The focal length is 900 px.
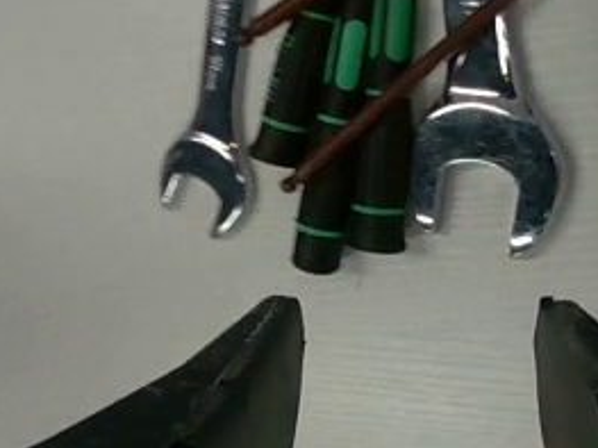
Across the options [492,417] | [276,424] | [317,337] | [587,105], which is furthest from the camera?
[317,337]

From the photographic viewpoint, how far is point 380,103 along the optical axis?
255mm

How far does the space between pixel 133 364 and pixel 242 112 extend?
108mm

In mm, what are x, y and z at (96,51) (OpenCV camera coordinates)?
(-69, -60, 318)

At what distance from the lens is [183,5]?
11.72 inches

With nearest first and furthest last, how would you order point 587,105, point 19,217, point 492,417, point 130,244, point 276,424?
point 276,424 < point 587,105 < point 492,417 < point 130,244 < point 19,217

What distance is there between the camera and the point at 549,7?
24.1cm

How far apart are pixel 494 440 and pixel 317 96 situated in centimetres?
12.0

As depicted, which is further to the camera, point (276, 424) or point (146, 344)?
point (146, 344)

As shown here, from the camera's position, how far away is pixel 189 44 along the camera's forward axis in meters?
0.30

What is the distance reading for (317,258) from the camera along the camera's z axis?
0.910 feet

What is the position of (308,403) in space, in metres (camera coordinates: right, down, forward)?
(0.004, 0.061, 0.308)

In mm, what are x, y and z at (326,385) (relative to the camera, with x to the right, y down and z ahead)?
(10, 54, 303)

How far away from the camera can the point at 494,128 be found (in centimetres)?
25.0

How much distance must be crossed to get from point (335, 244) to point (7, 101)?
14.4cm

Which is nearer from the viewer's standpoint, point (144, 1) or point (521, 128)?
point (521, 128)

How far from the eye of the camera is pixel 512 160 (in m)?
0.25

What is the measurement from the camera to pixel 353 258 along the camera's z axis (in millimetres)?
287

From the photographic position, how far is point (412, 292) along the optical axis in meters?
0.28

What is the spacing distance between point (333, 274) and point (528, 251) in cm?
6.6

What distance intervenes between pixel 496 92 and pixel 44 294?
195mm

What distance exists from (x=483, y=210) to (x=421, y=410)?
7.0 centimetres
